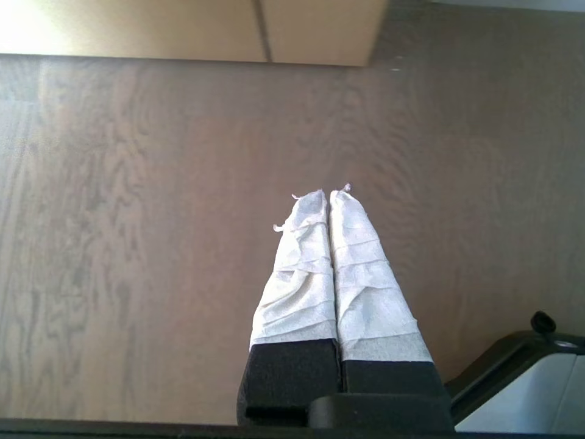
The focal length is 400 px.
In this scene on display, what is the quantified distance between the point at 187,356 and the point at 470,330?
1.447 feet

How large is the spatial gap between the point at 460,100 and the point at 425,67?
77mm

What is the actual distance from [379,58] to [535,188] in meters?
0.323

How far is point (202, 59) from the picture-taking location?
63.6 centimetres

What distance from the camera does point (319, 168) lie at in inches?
25.16

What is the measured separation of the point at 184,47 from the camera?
0.601 m

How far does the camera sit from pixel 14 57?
654 mm

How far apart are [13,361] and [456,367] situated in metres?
0.703

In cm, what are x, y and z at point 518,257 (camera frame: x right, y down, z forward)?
(35.0, 5.9, 61.4)

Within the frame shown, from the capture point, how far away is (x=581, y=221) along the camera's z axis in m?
0.614

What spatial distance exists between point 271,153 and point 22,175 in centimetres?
41.3

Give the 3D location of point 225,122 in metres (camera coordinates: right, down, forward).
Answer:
(-0.109, -0.159, 0.647)

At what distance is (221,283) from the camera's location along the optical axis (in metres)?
0.624

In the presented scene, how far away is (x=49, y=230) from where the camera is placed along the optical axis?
2.086ft

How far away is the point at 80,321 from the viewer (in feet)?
2.052

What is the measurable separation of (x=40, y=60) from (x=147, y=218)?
12.78 inches

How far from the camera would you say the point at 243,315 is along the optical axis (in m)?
0.620

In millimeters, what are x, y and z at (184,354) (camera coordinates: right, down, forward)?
(-169, 213, 617)
